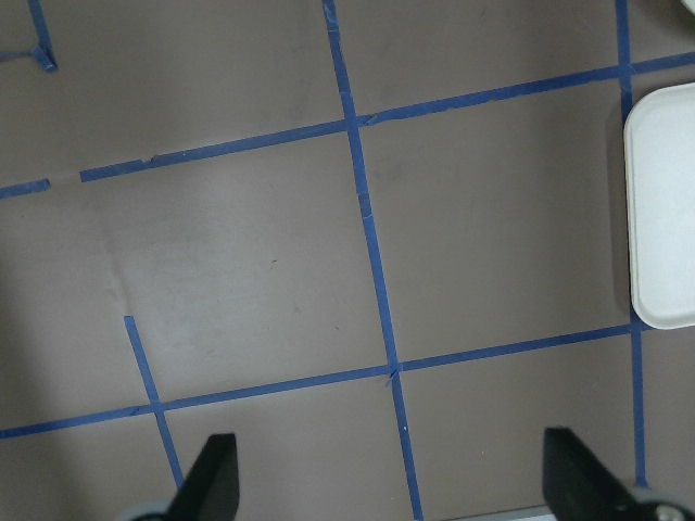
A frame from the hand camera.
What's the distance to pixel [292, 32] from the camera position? 16.7 in
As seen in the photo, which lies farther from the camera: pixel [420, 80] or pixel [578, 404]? pixel [578, 404]
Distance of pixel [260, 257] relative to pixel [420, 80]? 8.5 in
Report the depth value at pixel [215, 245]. 18.6 in
